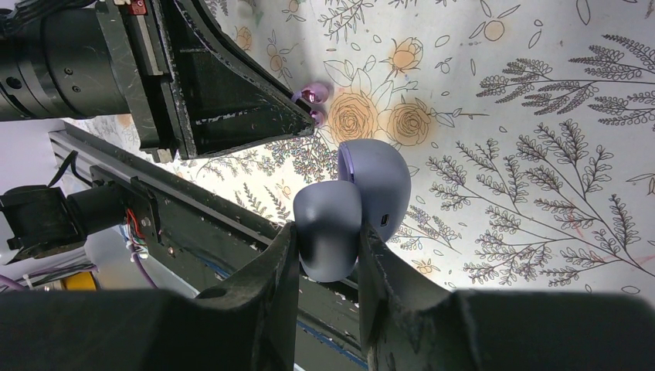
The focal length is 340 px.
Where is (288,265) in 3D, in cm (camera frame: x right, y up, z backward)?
(-1.3, -2.3, -10.1)

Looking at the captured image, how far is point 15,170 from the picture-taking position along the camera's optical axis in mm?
639

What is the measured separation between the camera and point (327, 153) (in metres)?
0.248

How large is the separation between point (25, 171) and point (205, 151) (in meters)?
0.690

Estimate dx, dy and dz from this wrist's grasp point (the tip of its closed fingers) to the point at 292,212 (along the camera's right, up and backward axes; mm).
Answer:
(-33, -2, -142)

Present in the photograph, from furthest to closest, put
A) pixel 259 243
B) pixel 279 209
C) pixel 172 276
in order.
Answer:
1. pixel 172 276
2. pixel 259 243
3. pixel 279 209

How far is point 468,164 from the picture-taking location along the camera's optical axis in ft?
0.619

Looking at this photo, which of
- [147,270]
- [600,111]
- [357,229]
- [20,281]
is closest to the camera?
[357,229]

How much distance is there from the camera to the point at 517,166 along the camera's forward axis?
0.173 meters

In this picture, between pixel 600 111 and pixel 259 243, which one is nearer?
pixel 600 111

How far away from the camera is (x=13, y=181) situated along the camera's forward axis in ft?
2.103

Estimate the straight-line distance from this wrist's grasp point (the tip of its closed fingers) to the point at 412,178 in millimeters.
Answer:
86

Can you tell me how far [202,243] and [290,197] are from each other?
0.585 feet

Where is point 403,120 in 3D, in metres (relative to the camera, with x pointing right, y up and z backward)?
(0.044, 0.042, -0.204)

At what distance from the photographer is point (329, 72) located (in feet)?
0.740

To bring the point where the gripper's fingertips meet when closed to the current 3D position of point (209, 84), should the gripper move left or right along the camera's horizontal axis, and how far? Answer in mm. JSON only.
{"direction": "left", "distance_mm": 68}

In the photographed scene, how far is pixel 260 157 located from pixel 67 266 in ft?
2.360

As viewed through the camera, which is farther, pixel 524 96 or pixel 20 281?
pixel 20 281

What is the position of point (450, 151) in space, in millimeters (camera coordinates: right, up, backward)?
(69, 22, -192)

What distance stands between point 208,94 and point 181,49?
2.7 cm

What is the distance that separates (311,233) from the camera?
4.80 inches

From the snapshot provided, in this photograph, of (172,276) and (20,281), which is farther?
(20,281)

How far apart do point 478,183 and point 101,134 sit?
0.536 m

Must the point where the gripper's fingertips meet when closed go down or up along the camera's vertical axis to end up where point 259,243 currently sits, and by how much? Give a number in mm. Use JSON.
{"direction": "down", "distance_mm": 36}

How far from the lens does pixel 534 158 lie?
6.63 inches

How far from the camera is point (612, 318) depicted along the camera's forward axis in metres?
0.032

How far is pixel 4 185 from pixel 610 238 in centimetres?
89.3
